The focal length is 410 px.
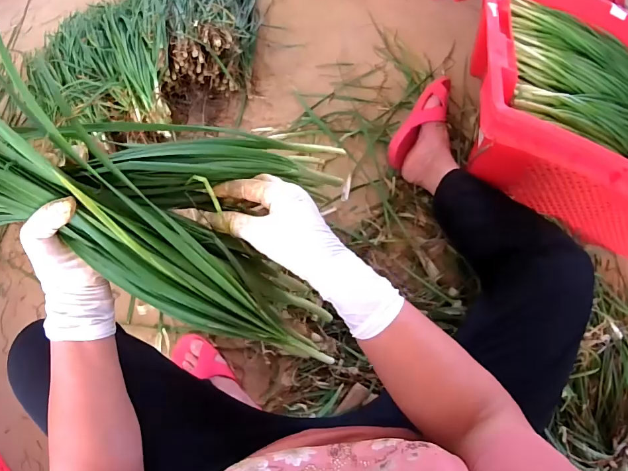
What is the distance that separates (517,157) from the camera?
60.3cm

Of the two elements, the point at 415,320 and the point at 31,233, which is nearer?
the point at 31,233

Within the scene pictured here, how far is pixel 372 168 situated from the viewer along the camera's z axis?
2.609ft

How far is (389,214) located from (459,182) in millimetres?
149

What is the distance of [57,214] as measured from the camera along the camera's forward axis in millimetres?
263

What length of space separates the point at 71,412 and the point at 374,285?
0.944 ft

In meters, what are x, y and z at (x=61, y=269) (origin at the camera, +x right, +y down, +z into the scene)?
(-0.203, 0.027, 0.283)

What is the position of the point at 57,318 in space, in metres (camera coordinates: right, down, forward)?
(-0.215, 0.071, 0.291)

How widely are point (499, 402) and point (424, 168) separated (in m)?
0.52

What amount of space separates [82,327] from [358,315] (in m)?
0.23

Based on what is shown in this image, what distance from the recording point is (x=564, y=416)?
0.60 meters

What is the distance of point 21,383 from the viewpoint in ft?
1.08

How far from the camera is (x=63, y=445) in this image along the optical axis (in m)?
0.28

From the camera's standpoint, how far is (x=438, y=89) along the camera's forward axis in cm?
75.9

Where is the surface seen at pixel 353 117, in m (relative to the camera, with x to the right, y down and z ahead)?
(0.090, -0.248, 0.843)

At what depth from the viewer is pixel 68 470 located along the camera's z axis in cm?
26.7

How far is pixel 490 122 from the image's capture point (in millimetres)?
529

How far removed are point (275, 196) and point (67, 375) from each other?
0.803 ft

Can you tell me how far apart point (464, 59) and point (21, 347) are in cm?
103.9
